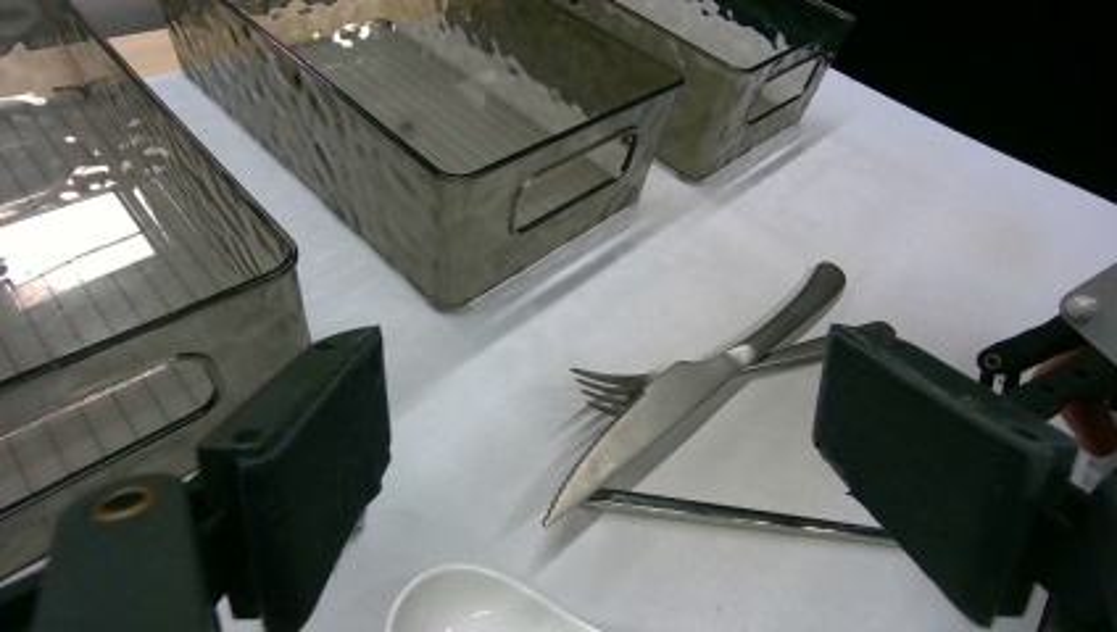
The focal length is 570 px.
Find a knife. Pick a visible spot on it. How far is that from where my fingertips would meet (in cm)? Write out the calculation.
Where the fingertips would meet: pixel (610, 349), depth ≈ 11.2 cm
Knife: pixel (691, 380), depth ≈ 23.9 cm
Forward = object depth − fingertip depth = 23.9 − 11.2 = 12.7 cm
Right of the fingertips ≈ 4.6 cm
Down from the fingertips ≈ 2.1 cm
Straight-line distance = √(forward² + right² + down²) = √(12.7² + 4.6² + 2.1²) = 13.7 cm
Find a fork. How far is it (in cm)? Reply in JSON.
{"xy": [609, 388], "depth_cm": 23.9}
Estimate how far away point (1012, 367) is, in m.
0.20
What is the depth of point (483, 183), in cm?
21.1
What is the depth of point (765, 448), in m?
0.24
